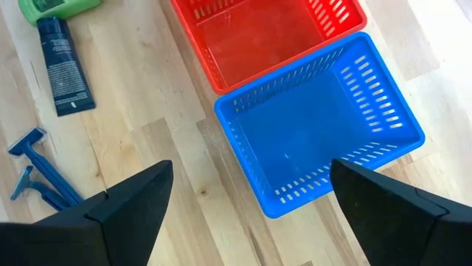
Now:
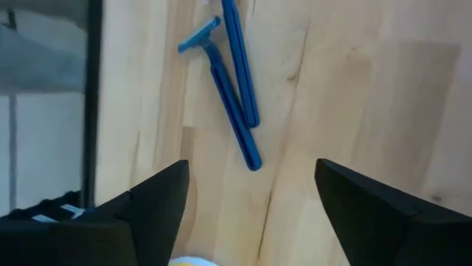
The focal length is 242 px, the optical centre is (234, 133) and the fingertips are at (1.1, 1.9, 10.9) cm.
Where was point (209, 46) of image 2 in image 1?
[34, 184]
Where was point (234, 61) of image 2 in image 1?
[54, 186]
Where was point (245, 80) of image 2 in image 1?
[67, 192]
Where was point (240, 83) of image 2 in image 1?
[65, 196]
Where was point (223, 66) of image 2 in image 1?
[51, 190]
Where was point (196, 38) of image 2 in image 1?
[19, 186]
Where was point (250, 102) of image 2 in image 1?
[76, 202]
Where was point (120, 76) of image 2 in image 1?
out of view
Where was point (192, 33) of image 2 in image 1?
[16, 185]
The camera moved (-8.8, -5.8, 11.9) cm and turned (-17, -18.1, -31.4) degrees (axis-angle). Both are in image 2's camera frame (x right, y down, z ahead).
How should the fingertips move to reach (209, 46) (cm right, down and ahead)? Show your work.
In image 1: (34, 184)
Lens distortion: too large to triangulate
Depth by eye ≈ 18.5 cm
Right of the camera = (x - centre x) * depth / focal length = (209 - 234) * 18.5 / 242 = -1.9 cm
Down from the camera = (y - centre y) * depth / focal length = (46 - 133) * 18.5 / 242 = -6.7 cm
Offset = (right, down, depth) - fingertips = (-1.9, -6.7, 18.5) - (1.1, 1.9, 10.9) = (-3.0, -8.6, 7.6) cm
Is that point where the fingertips would close? no
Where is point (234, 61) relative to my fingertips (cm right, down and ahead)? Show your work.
In image 1: (54, 186)
Lens distortion: small
Without the rotation = (54, 186) rotated by (17, 18.1, 31.4) degrees = (164, 44)
Shift in x = 164 - 234 = -70 px
Pixels from centre = 164 - 234 = -70 px
Depth = (focal length * move right - pixels from centre * move ahead) / shift = (242 * (-8.8) - (-70) * 11.9) / (-70) = (-2129.6 - (-833)) / (-70) = -1296.6 / (-70) = 18.5 cm
Right of the camera = (x - centre x) * depth / focal length = (234 - 234) * 18.5 / 242 = 0.0 cm
Down from the camera = (y - centre y) * depth / focal length = (61 - 133) * 18.5 / 242 = -5.5 cm
Offset = (right, down, depth) - fingertips = (0.0, -5.5, 18.5) - (1.1, 1.9, 10.9) = (-1.1, -7.4, 7.6) cm
Is that point where the fingertips would close? no
